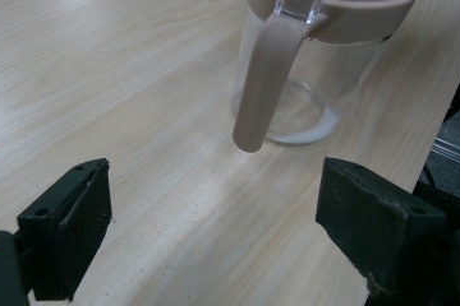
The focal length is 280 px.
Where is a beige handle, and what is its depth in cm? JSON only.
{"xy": [284, 31], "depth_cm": 11.0}
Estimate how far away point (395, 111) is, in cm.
21.7
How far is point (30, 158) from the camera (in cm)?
17.5
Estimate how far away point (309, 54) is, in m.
0.137
